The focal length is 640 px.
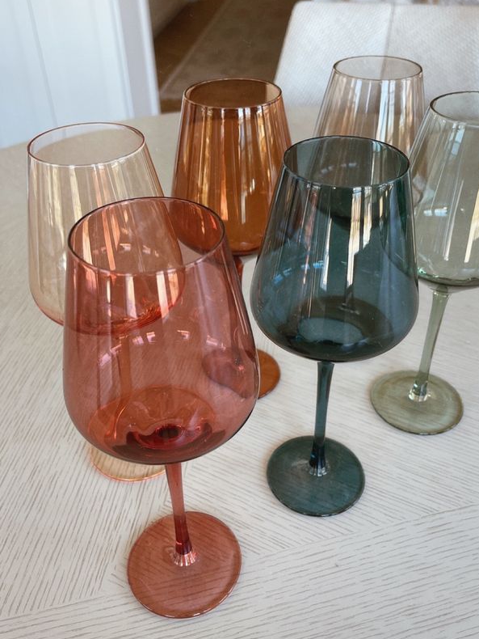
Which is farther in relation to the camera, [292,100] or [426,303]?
[292,100]

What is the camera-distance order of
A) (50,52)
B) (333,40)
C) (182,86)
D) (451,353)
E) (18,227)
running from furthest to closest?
(182,86), (50,52), (333,40), (18,227), (451,353)

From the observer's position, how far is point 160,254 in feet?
1.34

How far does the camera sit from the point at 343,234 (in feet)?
1.13

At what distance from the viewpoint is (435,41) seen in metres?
1.10

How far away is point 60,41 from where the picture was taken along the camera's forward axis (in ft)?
5.70

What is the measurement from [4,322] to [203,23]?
11.6ft

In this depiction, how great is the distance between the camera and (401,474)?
1.48 ft

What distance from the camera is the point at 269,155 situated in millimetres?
466

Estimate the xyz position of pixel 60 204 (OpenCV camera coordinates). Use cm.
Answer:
(-12, -7, 42)

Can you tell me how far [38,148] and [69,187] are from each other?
0.33 ft

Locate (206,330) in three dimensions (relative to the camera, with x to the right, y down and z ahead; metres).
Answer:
(-0.02, 0.01, 0.31)

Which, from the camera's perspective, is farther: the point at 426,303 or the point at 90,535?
the point at 426,303

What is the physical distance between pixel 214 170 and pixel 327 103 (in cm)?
13

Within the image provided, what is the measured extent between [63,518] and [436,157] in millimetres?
351

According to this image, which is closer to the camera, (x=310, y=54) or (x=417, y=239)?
(x=417, y=239)

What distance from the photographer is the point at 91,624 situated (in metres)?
0.37

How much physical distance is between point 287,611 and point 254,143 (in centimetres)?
31

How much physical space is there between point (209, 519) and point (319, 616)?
0.10 m

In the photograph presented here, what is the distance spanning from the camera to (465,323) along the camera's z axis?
1.91ft

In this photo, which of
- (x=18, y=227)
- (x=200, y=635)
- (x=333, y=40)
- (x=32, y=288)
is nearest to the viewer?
(x=200, y=635)

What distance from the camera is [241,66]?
10.2 feet

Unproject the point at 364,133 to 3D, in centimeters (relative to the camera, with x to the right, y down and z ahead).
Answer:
(10, -15, 52)
